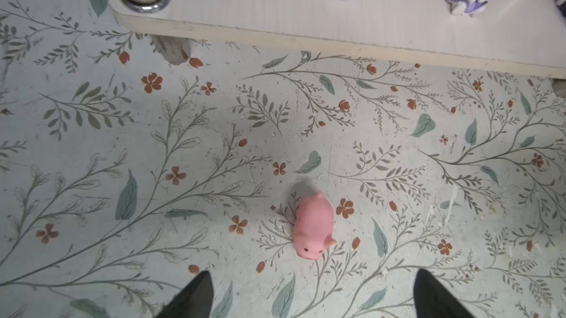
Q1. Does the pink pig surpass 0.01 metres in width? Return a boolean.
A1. True

